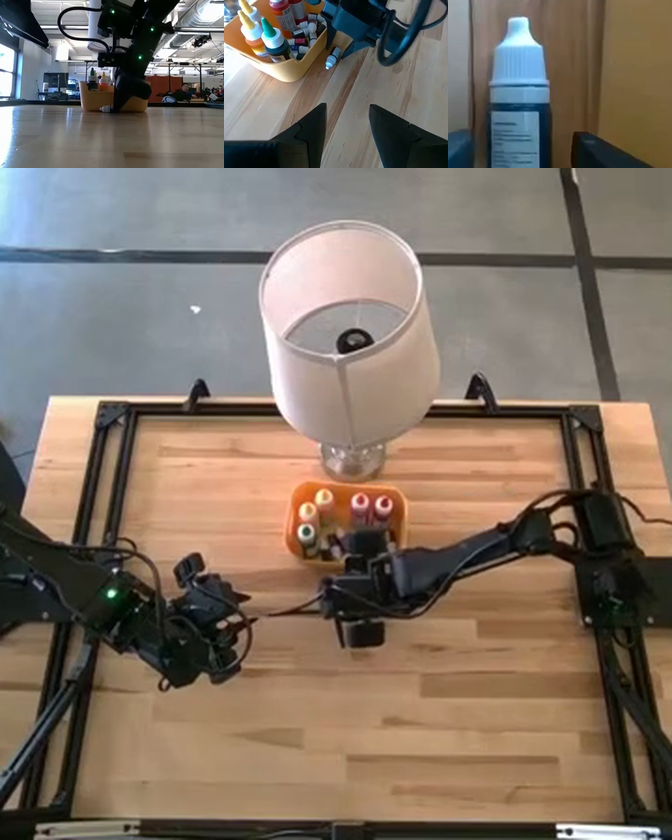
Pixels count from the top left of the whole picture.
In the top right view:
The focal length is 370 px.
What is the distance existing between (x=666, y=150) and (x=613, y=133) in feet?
0.077

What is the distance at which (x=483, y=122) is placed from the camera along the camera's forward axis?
0.111 m

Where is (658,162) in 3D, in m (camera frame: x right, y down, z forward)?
(0.023, 0.019, 0.096)

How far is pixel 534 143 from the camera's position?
9.9 centimetres

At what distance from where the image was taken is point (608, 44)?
124 mm

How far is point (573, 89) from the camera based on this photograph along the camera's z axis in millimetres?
128

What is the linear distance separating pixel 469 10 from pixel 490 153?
4.2 cm

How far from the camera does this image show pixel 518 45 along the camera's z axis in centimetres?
10.3

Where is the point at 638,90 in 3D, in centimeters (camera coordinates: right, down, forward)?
(2.0, 0.2, 10.6)

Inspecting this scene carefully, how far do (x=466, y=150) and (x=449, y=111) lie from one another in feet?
0.061

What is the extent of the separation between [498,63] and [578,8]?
0.041m

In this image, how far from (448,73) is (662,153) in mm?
60

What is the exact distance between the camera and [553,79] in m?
0.124

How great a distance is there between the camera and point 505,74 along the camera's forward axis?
0.101 meters

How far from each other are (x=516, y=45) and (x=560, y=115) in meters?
0.033

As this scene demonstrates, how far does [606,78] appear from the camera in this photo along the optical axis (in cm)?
12.3

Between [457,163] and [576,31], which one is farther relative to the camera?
[576,31]

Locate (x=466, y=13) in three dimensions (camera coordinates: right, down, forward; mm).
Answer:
(-28, -21, 108)

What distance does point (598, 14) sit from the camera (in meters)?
0.135
